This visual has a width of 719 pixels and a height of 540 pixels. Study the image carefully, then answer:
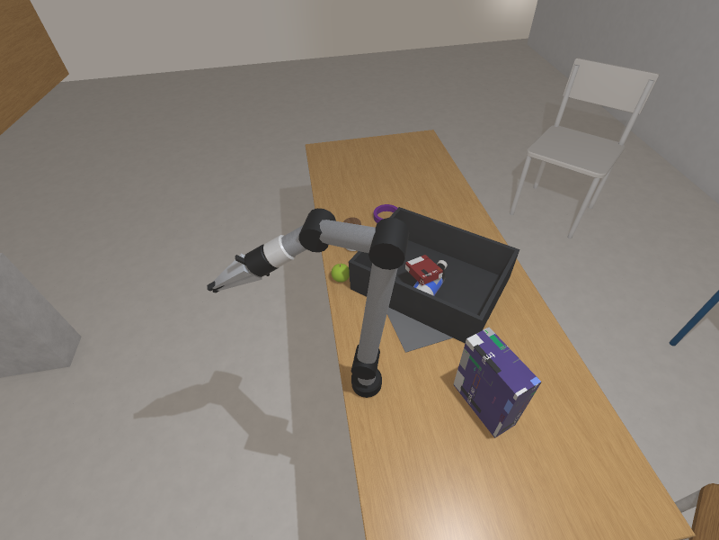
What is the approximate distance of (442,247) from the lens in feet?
4.254

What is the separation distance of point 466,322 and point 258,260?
0.555m

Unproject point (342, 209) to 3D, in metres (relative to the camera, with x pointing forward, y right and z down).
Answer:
(1.507, -0.063, -0.232)

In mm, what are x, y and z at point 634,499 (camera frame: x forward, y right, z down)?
(805, 562, 468)

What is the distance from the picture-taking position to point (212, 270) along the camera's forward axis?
2.344m

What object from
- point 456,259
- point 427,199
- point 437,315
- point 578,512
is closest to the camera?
point 578,512

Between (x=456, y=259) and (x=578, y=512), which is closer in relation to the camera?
(x=578, y=512)

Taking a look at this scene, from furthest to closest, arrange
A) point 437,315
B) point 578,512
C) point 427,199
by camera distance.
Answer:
point 427,199 → point 437,315 → point 578,512

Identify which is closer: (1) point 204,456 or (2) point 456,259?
(2) point 456,259

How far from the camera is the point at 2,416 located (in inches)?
69.02

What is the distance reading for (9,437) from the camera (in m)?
1.685

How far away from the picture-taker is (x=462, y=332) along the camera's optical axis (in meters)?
1.050

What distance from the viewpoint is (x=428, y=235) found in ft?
4.263

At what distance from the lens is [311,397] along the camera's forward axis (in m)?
1.769

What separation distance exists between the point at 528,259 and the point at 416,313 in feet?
4.857

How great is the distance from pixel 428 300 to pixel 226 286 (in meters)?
0.511

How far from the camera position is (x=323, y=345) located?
6.421 ft

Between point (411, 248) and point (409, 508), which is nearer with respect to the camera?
point (409, 508)

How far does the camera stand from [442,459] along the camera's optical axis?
0.871 m

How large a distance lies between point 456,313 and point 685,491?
127.4 centimetres

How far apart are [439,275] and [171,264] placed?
1.859 m

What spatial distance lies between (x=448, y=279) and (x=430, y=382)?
0.361m

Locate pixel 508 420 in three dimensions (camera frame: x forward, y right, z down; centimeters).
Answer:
(84.8, 31.9, 32.3)
